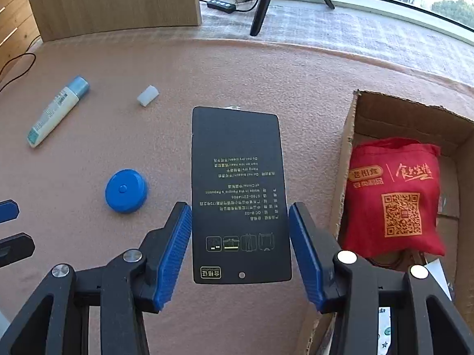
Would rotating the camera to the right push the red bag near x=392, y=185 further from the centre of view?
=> No
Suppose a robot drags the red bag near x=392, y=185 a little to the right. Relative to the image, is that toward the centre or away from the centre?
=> Away from the centre
